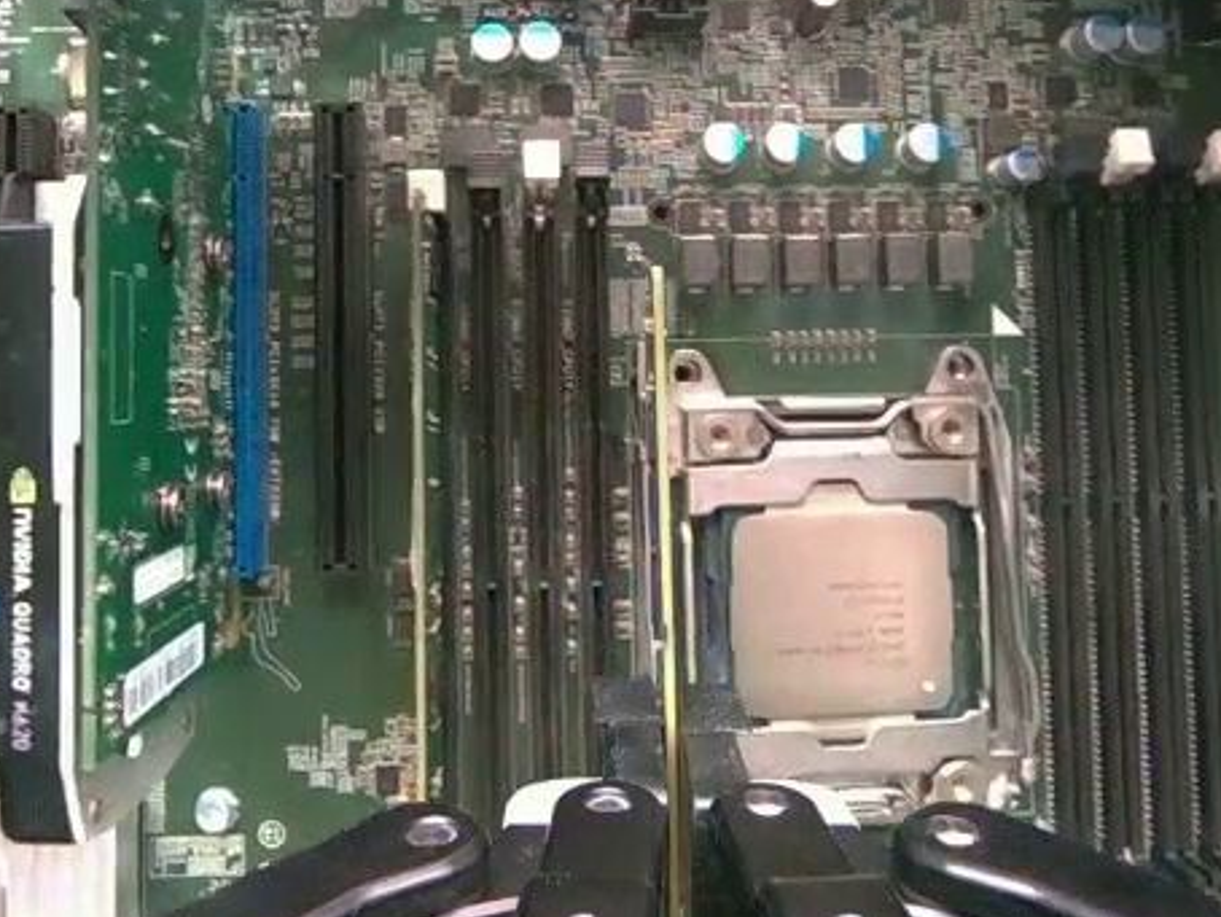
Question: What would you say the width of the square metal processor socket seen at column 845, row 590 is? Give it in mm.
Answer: ~43 millimeters

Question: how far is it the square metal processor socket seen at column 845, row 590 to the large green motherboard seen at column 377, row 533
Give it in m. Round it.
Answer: ~0.09 meters

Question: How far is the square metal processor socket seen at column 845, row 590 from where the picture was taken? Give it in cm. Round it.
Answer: ~21 centimeters

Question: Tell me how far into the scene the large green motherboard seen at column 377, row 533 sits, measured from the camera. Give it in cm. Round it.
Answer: ~21 centimeters

